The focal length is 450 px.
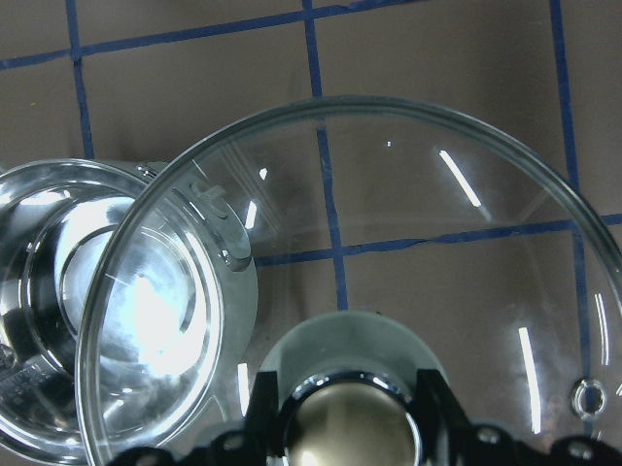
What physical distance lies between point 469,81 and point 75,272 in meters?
0.421

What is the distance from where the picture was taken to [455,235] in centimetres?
44.3

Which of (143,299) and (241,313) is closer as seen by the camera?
(143,299)

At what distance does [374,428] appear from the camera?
13.5cm

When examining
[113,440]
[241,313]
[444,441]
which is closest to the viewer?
[444,441]

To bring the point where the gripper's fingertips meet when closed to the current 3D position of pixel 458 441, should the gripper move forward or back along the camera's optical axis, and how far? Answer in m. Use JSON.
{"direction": "back", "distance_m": 0.047}

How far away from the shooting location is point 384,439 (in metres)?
0.134

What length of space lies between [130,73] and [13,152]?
153 mm

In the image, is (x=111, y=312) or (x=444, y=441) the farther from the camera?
(x=111, y=312)

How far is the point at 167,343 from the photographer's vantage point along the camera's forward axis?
0.352 meters

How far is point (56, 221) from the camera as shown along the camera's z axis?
411mm

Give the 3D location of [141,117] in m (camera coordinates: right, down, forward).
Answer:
(-0.180, -0.115, 0.460)

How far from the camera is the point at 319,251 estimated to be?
1.488 feet

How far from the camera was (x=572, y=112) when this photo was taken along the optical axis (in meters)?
0.429

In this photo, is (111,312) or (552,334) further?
(552,334)

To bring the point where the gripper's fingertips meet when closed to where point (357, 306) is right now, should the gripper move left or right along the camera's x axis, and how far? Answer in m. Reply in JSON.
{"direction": "right", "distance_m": 0.030}

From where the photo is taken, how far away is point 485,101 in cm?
43.4

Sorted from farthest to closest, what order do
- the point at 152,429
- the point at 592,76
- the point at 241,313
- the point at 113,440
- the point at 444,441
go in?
the point at 592,76, the point at 241,313, the point at 152,429, the point at 113,440, the point at 444,441

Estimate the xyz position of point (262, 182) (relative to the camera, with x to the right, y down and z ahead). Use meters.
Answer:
(-0.054, -0.048, 0.452)

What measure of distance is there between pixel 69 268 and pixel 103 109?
0.166 metres

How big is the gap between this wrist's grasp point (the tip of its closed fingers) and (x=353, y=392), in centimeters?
2.2

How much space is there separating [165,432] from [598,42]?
514mm

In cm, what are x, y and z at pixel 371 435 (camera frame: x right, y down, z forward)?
(1.6, 6.2, 13.4)

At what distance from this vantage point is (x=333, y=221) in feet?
1.480

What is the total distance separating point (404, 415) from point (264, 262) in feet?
1.084

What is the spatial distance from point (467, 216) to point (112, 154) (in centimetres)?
36.6

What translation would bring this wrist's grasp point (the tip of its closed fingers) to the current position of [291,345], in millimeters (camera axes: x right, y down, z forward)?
(-20, -18, 4)
